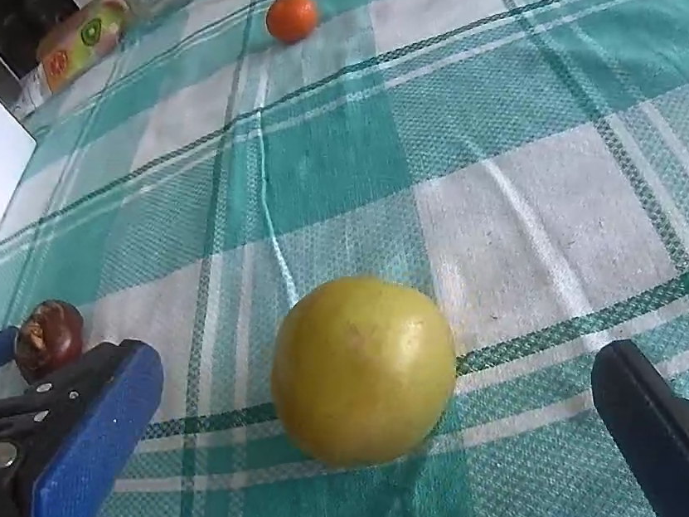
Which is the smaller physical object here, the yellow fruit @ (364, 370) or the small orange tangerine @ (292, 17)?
The small orange tangerine
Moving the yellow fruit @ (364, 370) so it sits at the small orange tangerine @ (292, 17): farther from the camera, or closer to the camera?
Farther
